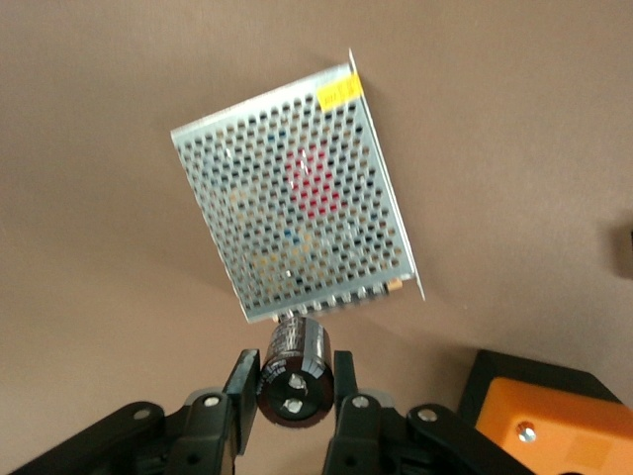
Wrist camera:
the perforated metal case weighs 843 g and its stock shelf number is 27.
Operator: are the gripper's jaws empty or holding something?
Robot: they're holding a dark cylindrical part.
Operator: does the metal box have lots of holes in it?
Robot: yes, it's full of holes
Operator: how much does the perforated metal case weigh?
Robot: the perforated metal case weighs 843 g.
Operator: What is the true 3D distance from the capacitor at (294, 369) to the point at (593, 380)? Answer in a sentence.
Robot: That's roughly 201 millimeters.
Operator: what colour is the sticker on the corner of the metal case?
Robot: yellow
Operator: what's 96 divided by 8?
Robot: 96 divided by 8 is 12.
Operator: Is the capacitor at (294, 369) less than 200 millimeters out from the lens? Write 1 for yes and 0 for no.
Robot: 1
